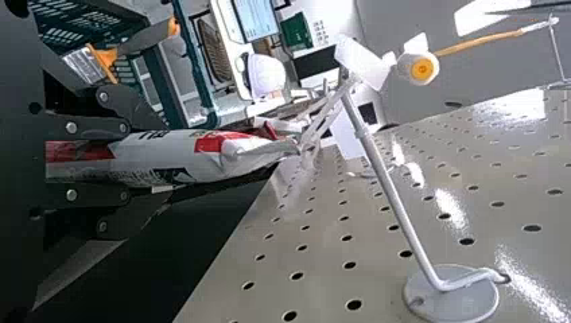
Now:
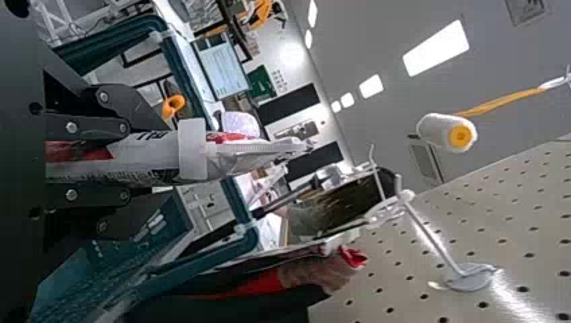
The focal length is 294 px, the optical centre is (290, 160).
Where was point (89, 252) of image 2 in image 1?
hidden
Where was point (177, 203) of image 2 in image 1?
[176, 109]
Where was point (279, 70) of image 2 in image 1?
[321, 21]
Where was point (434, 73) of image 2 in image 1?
[486, 35]
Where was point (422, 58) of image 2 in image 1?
[475, 17]
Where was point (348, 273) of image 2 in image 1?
hidden
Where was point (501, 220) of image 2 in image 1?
[433, 141]
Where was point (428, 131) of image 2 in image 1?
[401, 65]
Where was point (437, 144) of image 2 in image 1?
[405, 78]
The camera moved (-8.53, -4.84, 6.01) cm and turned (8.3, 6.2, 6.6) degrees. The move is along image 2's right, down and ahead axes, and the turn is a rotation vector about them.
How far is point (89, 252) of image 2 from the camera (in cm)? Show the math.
In image 1: hidden, so can't triangulate
Depth ≈ 40.2 cm
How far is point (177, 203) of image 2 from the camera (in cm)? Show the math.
In image 1: (176, 109)
Lens distortion: small
With the camera's turn undone = (176, 109) rotated by (-8.3, -6.2, -6.6) degrees = (136, 166)
Disparity in x = 136 − 177 = -41 px
Pixels from centre = 136 − 290 = -154 px
Depth = (focal length × move right − pixels from centre × move ahead) / disparity = (294 × (-8.53) − (-154) × 6.01) / (-41) = (-2507.82 − (-925.54)) / (-41) = -1582.28 / (-41) = 38.6 cm
